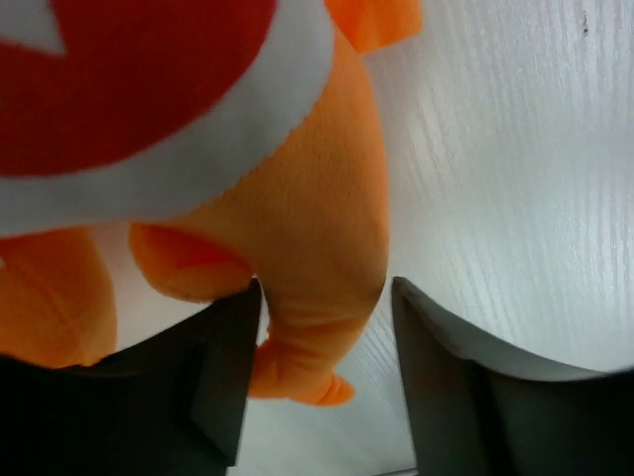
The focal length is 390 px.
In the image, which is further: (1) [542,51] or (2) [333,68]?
(1) [542,51]

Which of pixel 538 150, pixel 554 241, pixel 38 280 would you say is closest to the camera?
pixel 38 280

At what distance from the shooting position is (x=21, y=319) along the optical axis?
0.115m

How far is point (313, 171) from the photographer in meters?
0.095

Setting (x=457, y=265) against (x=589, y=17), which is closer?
(x=589, y=17)

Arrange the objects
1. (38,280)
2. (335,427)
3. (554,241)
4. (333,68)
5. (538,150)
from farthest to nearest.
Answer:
(335,427) > (554,241) > (538,150) > (38,280) > (333,68)

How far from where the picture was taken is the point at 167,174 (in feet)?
0.266

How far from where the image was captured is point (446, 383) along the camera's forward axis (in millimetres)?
82

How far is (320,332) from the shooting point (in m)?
0.137

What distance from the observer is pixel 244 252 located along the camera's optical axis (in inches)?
4.19

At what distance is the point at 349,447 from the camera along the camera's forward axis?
0.286 m

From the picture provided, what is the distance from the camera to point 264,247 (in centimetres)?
10.5

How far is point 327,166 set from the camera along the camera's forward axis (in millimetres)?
97

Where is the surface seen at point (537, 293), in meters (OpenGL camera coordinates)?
(0.105, -0.027, -0.187)

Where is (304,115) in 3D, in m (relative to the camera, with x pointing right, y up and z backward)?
(-0.004, 0.027, -0.086)

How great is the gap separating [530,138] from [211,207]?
0.390 feet

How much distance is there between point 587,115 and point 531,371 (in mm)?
116

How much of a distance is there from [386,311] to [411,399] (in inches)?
3.28

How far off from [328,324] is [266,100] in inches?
3.23

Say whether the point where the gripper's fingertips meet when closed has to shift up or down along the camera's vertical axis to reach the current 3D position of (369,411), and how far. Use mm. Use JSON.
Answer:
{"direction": "down", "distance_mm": 95}

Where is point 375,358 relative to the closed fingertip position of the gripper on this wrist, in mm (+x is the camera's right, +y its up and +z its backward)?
(30, -50, -73)

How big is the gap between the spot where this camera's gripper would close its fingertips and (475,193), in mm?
72

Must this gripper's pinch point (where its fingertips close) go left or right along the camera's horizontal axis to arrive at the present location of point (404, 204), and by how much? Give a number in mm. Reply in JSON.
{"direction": "right", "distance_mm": 33}

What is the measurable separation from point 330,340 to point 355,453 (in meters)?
0.198

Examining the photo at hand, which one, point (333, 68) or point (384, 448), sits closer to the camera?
point (333, 68)

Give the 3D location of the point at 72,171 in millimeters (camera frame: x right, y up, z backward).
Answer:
(-49, 13, -76)

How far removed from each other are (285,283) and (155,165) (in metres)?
0.054
